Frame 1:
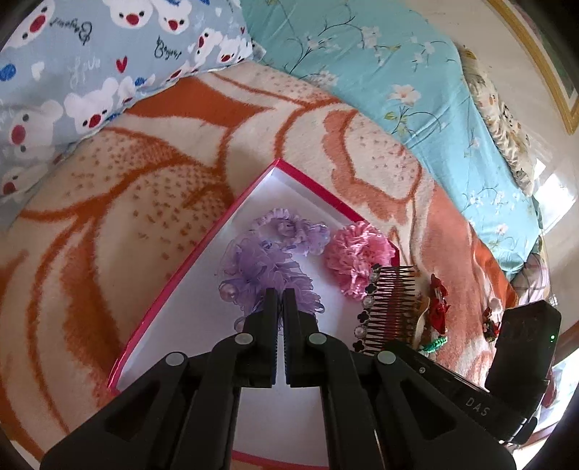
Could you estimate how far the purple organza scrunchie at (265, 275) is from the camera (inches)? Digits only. 5.3
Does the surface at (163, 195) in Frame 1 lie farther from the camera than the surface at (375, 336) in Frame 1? Yes
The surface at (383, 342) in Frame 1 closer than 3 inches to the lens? No
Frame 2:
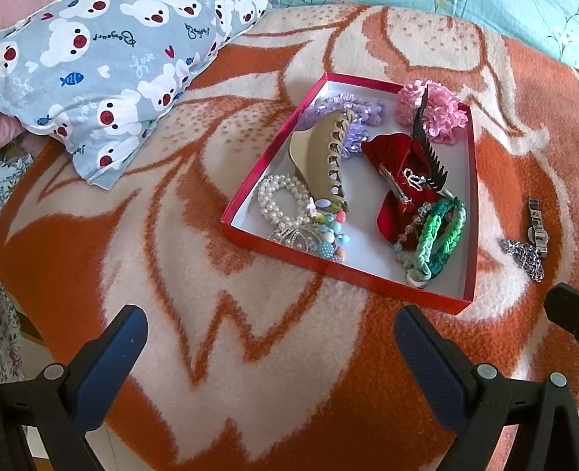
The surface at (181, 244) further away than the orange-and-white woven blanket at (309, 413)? Yes
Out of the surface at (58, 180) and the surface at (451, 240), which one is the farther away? surface at (58, 180)
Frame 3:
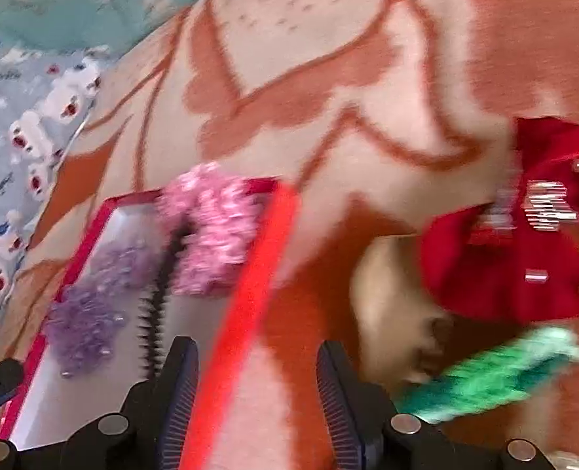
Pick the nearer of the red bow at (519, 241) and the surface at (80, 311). red bow at (519, 241)
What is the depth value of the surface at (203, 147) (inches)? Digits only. 14.0
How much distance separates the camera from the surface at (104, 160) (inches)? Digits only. 18.2
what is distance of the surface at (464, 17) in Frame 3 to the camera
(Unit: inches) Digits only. 10.4
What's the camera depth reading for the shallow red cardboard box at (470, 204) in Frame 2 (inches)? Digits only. 9.9
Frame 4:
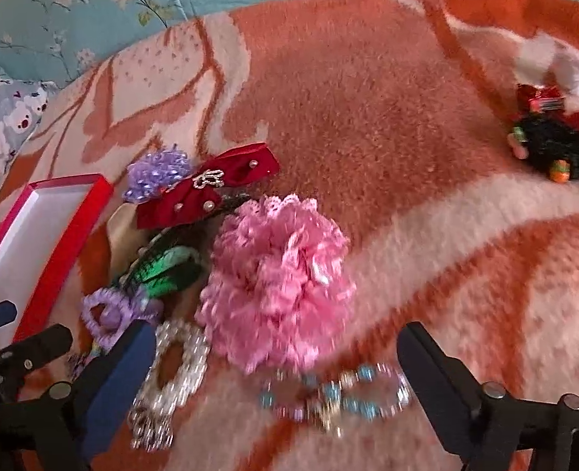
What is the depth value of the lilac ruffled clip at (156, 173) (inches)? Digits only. 10.2
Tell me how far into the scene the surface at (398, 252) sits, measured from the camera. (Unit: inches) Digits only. 7.0
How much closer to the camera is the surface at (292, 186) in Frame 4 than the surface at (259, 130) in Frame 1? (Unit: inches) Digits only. 2.8
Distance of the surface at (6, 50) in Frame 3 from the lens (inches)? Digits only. 19.4
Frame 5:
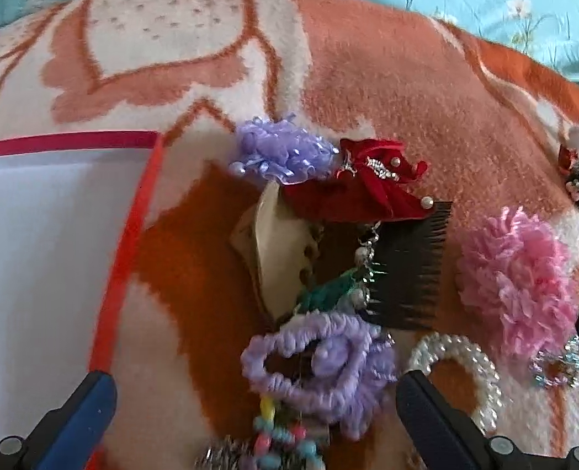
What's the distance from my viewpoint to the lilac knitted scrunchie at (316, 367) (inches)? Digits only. 5.8
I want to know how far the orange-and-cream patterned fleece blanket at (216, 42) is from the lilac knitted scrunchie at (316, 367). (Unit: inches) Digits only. 13.3
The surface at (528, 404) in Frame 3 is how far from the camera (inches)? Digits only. 5.5
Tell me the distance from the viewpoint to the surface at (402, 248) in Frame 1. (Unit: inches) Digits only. 13.9
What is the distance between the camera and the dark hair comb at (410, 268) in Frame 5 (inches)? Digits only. 6.6
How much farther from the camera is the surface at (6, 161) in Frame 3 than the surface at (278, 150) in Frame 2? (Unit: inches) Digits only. 5.2
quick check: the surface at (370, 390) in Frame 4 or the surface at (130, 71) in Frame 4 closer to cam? surface at (370, 390) in Frame 4
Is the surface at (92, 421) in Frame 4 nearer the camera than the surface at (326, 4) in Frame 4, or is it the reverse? surface at (92, 421) in Frame 4
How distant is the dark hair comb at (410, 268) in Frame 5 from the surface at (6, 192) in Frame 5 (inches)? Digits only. 11.1
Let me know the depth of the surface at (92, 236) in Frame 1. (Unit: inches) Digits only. 5.6
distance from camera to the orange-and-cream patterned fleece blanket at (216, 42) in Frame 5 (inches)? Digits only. 12.8
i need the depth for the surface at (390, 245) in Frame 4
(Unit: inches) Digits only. 7.2
